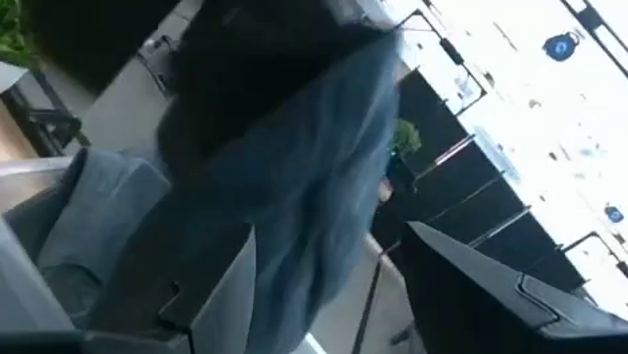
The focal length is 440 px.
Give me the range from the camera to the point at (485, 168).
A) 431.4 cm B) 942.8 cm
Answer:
A
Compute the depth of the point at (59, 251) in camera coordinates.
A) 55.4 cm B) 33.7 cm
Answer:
B
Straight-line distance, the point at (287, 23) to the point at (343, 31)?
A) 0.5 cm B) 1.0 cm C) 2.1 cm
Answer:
C
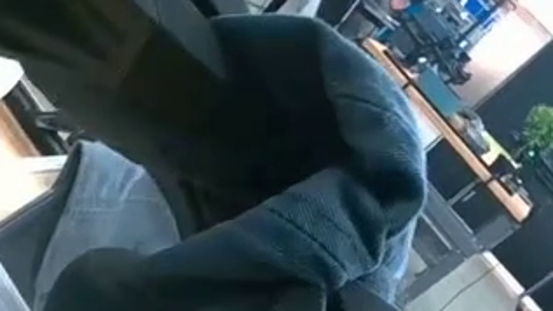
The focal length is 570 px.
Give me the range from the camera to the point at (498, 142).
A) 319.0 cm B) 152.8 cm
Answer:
A
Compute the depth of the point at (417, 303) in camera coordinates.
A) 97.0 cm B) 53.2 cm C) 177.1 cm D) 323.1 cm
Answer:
D
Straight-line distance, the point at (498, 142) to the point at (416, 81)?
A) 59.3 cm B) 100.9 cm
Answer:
A
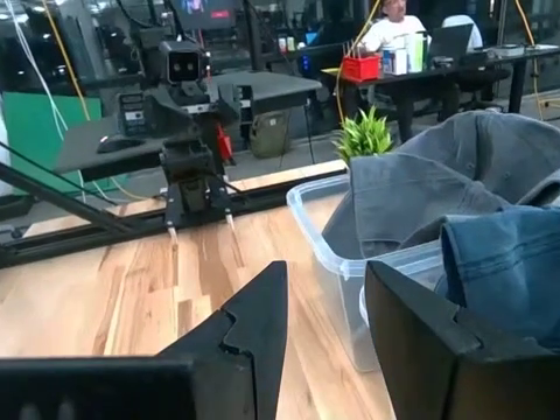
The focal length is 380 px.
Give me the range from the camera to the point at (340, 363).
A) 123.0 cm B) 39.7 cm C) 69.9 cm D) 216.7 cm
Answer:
B
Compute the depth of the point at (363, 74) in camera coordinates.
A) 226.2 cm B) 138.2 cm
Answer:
A
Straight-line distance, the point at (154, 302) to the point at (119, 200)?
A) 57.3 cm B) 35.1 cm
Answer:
A
